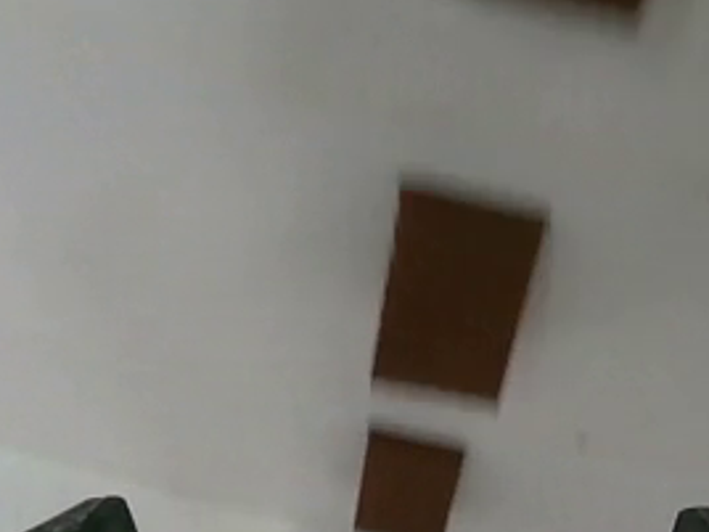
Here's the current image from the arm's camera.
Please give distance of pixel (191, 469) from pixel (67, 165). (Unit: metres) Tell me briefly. Straight-line distance, pixel (191, 469) to pixel (67, 165): 0.105 metres.
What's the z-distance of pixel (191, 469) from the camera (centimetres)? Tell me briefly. Looking through the camera, pixel (191, 469) is about 23.3 centimetres away.
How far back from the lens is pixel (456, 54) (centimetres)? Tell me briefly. Pixel (456, 54) has a depth from the camera of 11.6 centimetres.
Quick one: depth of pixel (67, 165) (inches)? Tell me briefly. Measured from the camera, pixel (67, 165) is 5.8 inches away.
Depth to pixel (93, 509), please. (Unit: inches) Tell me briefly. The range from the camera to pixel (93, 509) is 5.4 inches.
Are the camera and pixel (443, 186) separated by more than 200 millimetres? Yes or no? no
